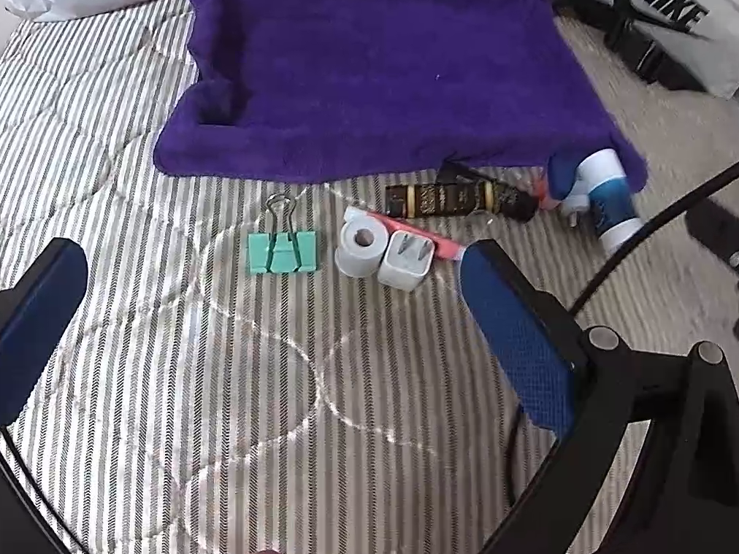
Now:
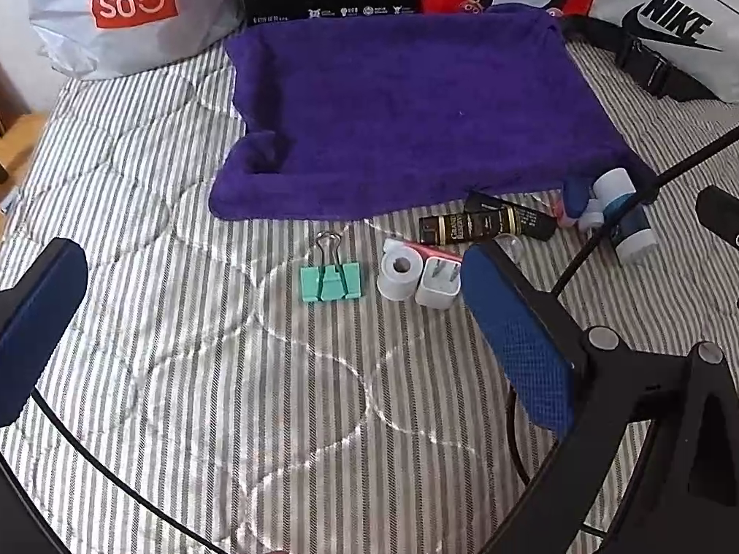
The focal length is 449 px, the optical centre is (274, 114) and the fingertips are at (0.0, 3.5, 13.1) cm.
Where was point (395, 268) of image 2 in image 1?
[356, 241]
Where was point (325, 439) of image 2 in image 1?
[268, 432]
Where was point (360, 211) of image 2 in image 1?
[321, 174]
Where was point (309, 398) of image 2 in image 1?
[252, 383]
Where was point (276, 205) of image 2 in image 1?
[227, 161]
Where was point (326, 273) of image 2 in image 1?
[277, 241]
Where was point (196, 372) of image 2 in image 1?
[128, 346]
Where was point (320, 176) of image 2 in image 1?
[280, 132]
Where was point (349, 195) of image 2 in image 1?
[310, 156]
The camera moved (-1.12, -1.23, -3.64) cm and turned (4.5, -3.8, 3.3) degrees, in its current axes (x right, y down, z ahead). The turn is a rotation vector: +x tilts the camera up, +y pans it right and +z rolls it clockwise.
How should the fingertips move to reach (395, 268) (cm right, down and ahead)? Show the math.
In image 1: (356, 241)
Lens distortion: small
Without the rotation = (356, 241) rotated by (-4.5, 3.8, -3.3) degrees = (398, 276)
Disparity in y = 276 − 268 = 8 px, too small to triangulate
Estimated depth ≈ 28.6 cm
Right of the camera ≈ 8.2 cm
Down from the camera ≈ 10.5 cm
From the fingertips = (right, down, depth) − fingertips = (8.2, 10.5, 28.6) − (0.0, 3.5, 13.1) = (8.2, 7.0, 15.5) cm
Would closing now pinch that exact spot? no
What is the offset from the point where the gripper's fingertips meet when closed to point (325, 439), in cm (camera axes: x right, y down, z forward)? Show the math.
In image 1: (268, 432)
Lens distortion: too large to triangulate
Estimated depth ≈ 22.3 cm
Right of the camera ≈ 3.1 cm
Down from the camera ≈ 20.1 cm
From the fingertips = (right, down, depth) − fingertips = (3.1, 20.1, 22.3) − (0.0, 3.5, 13.1) = (3.1, 16.6, 9.2) cm
Would closing now pinch that exact spot? no
